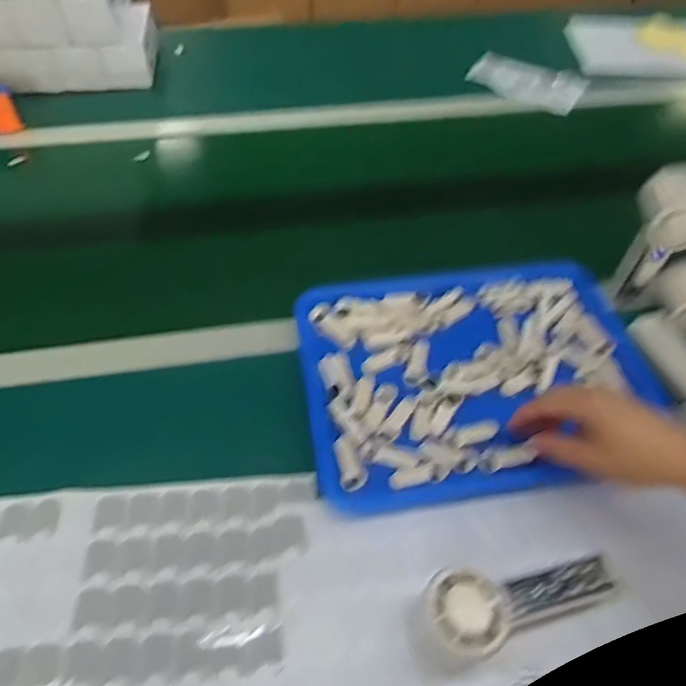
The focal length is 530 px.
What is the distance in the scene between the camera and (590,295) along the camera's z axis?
586 millimetres

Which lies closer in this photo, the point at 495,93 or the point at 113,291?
the point at 113,291

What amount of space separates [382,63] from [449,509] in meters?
0.784

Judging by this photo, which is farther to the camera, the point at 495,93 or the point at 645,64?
the point at 645,64

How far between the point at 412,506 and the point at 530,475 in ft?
0.359

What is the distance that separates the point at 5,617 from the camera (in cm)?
40.3

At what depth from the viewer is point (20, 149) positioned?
2.698 feet

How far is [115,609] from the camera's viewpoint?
0.408m

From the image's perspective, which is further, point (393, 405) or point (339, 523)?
point (393, 405)

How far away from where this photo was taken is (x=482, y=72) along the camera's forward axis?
925mm

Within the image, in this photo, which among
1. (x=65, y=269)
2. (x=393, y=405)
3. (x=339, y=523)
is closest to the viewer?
(x=339, y=523)

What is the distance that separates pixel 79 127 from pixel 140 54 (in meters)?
0.156

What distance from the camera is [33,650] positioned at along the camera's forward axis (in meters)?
0.390

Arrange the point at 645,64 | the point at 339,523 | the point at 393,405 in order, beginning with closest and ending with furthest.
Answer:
the point at 339,523
the point at 393,405
the point at 645,64

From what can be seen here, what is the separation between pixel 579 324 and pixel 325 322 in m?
0.279

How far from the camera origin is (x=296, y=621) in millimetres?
405

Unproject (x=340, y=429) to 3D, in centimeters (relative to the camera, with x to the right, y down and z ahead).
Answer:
(-0.2, 8.1, 49.7)

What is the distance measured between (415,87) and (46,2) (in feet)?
1.925

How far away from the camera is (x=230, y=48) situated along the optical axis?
0.978 meters

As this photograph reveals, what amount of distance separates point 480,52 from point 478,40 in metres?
0.020

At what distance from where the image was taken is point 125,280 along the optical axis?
0.683 m

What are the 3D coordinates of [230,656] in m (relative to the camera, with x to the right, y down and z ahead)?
(-0.083, 0.231, 0.392)

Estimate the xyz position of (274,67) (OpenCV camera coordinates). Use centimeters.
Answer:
(-12.5, -50.0, 96.6)
